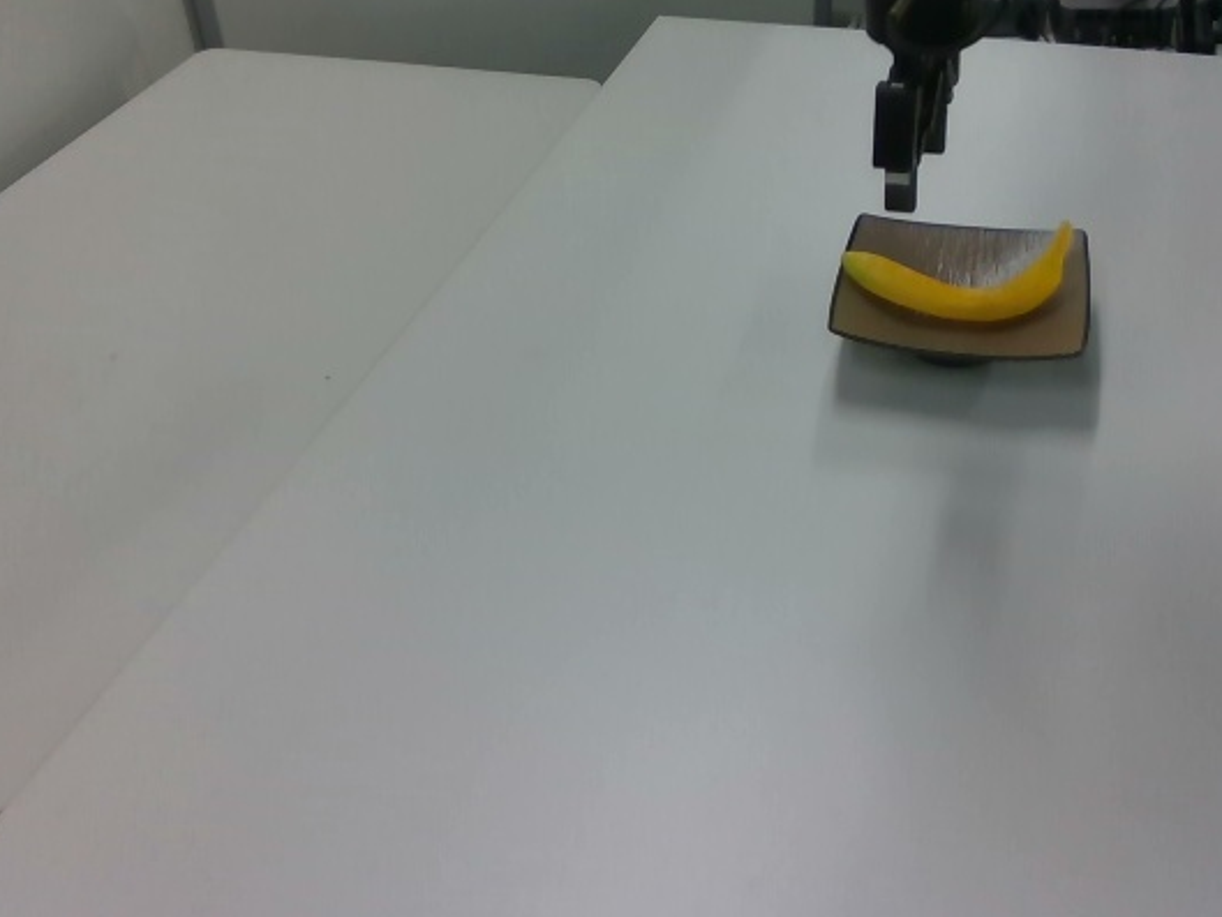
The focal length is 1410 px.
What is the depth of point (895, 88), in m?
0.93
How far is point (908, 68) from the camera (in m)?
0.95
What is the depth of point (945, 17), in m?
0.93
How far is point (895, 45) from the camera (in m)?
0.95
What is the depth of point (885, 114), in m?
0.94
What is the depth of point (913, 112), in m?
0.94
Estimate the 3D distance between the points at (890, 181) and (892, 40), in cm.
9.7
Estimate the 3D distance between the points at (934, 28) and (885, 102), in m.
0.06
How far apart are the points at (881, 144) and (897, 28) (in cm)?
7.6
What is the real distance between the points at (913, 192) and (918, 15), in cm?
12.6
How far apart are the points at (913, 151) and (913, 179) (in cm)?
3.2
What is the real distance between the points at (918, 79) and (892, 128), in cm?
3.9
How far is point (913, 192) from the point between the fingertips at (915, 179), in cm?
5.3
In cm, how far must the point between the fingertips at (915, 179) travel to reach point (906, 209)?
5.5
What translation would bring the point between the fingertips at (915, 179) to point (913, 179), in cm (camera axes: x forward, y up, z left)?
-5.5, -0.9, 1.5
